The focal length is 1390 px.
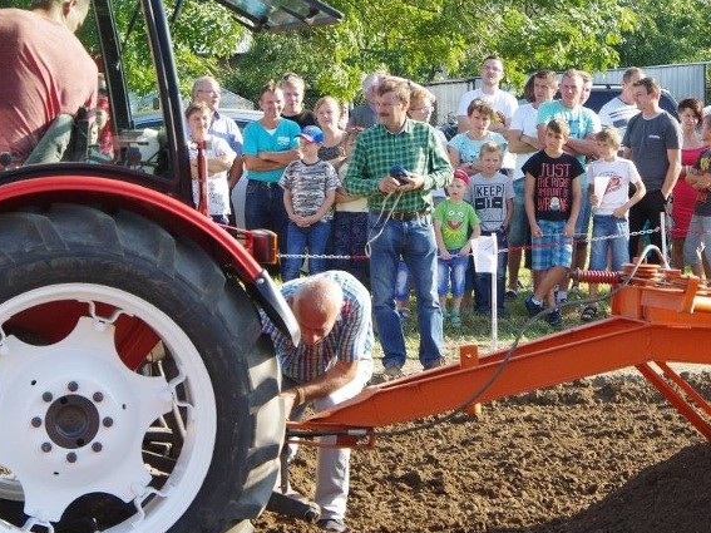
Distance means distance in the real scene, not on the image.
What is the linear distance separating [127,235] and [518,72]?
16.8 metres

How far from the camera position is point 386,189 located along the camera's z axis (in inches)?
339

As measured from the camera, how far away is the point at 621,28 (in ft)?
68.9

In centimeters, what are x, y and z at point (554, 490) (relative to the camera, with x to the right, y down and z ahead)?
(88, 99, 618)

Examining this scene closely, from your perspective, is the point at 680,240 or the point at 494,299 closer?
the point at 494,299

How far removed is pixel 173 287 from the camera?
13.6 ft

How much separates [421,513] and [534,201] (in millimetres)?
5280

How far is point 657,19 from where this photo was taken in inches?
2329

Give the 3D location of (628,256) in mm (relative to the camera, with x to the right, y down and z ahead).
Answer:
(2128, -78, 10825)

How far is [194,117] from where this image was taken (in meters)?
10.0

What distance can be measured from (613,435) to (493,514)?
1504 mm

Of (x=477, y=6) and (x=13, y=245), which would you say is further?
(x=477, y=6)

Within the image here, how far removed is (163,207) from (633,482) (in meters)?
2.63

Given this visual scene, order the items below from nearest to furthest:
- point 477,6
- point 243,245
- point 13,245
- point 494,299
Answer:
point 13,245
point 243,245
point 494,299
point 477,6

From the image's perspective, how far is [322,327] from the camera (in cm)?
537

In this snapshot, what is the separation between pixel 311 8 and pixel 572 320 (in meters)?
6.27

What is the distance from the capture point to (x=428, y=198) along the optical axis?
347 inches

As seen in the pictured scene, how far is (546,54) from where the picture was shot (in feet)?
64.4

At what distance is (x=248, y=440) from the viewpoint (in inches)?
167

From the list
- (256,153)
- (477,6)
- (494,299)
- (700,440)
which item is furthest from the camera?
(477,6)

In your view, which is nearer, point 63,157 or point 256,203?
point 63,157

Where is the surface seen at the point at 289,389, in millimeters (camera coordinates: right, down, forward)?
(-270, 499, 5667)

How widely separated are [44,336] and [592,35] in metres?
16.6
